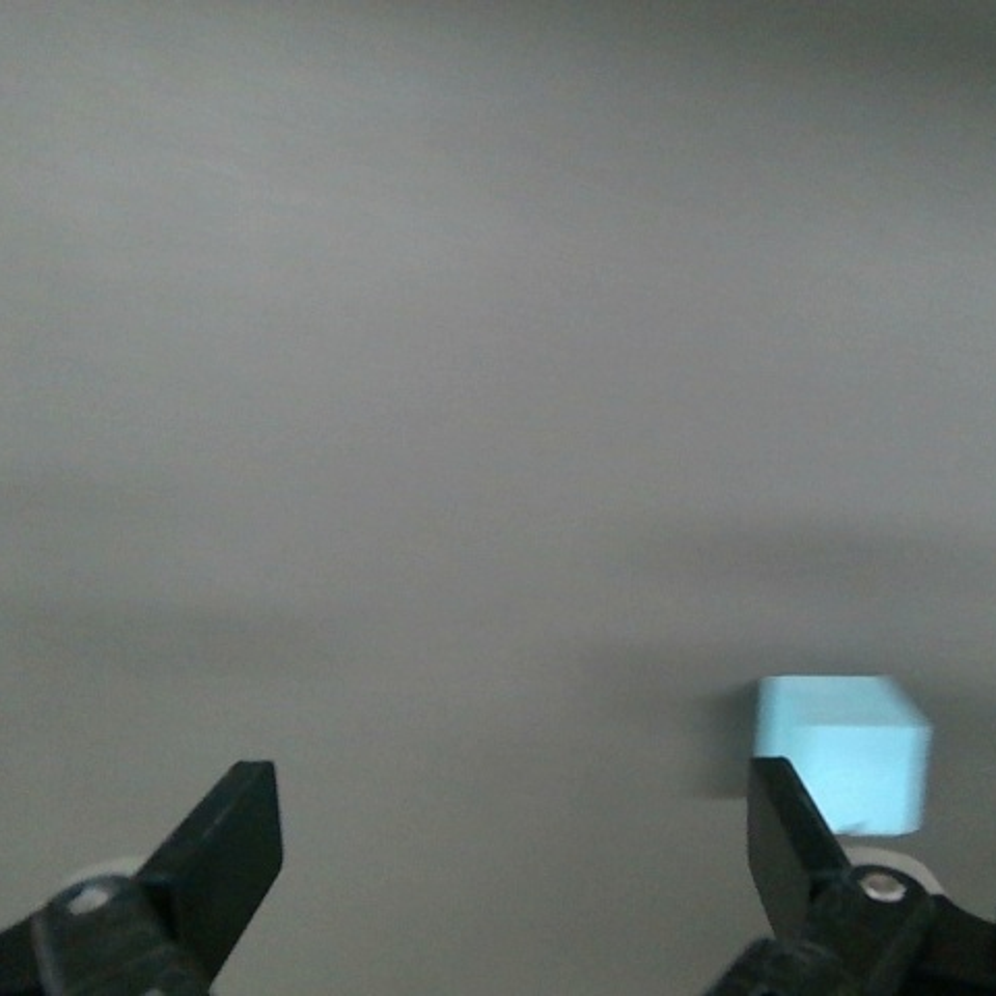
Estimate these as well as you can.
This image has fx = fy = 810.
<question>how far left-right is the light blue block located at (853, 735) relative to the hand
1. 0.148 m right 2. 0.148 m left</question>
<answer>1</answer>
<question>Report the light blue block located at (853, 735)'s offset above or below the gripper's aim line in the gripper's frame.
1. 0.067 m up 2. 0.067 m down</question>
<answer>2</answer>
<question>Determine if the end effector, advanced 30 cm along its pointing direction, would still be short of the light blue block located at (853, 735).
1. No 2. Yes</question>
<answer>1</answer>
